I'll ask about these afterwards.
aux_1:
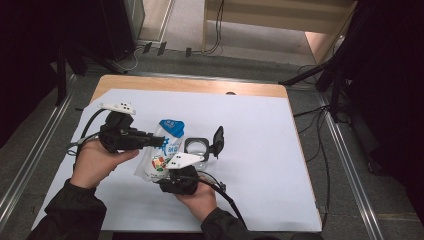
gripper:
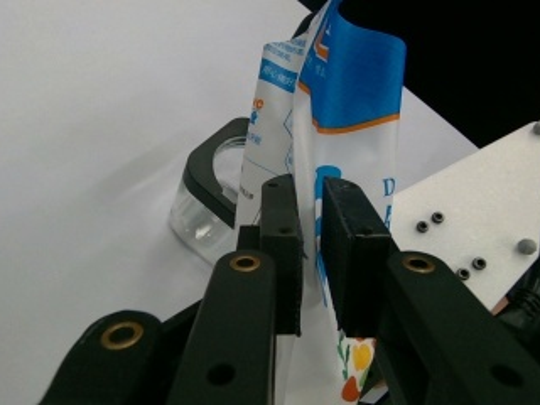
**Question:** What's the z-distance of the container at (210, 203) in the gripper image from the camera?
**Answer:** 22.2 cm.

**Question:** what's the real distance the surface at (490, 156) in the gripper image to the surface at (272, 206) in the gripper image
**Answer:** 10.4 cm.

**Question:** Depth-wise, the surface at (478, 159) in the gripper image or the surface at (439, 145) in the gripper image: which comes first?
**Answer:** The surface at (478, 159) in the gripper image.

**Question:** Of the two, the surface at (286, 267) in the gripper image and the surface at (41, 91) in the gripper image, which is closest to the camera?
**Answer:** The surface at (286, 267) in the gripper image.

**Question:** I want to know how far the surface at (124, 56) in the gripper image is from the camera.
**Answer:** 35.4 cm.

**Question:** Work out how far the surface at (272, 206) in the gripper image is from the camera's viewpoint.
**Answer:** 9.2 cm.

